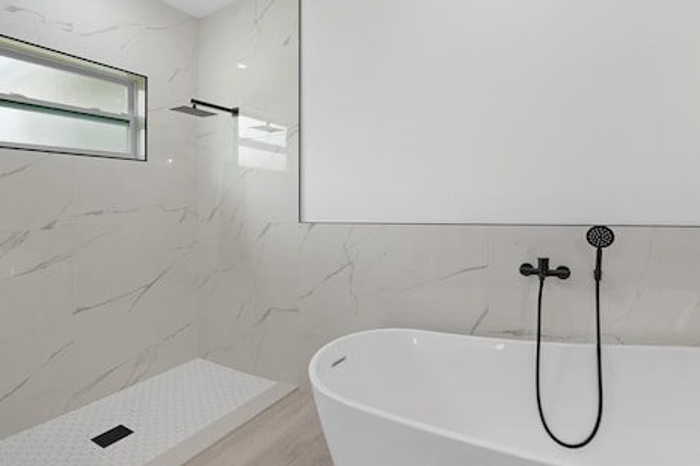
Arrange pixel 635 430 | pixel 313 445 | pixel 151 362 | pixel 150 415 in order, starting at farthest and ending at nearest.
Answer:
pixel 151 362
pixel 150 415
pixel 313 445
pixel 635 430

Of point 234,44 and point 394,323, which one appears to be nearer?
point 394,323

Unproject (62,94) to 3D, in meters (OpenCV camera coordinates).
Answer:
(-1.61, -0.80, 2.21)

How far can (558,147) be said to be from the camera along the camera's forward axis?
1.47 metres

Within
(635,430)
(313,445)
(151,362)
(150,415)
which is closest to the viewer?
(635,430)

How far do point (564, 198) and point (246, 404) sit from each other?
6.34 ft

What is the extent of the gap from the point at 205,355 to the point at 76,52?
2.03 m

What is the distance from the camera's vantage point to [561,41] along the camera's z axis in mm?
1431

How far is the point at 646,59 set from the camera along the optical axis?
4.18ft

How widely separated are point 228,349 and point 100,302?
2.63ft

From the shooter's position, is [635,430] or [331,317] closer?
[635,430]

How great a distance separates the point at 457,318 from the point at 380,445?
850 mm

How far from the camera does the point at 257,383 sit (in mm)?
2387

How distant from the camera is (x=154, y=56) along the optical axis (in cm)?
245

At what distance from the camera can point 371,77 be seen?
1.91 metres

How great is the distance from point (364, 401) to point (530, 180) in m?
1.16

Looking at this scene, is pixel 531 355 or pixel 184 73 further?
pixel 184 73

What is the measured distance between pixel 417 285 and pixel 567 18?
1.35 meters

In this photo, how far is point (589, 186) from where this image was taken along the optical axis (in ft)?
4.66

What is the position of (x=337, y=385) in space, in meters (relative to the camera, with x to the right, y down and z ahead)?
(-0.04, 0.56, 1.42)

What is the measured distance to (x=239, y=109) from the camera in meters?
2.47

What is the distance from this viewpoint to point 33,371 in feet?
6.73

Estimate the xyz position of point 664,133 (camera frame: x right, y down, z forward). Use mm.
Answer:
(1194, -377, 1268)
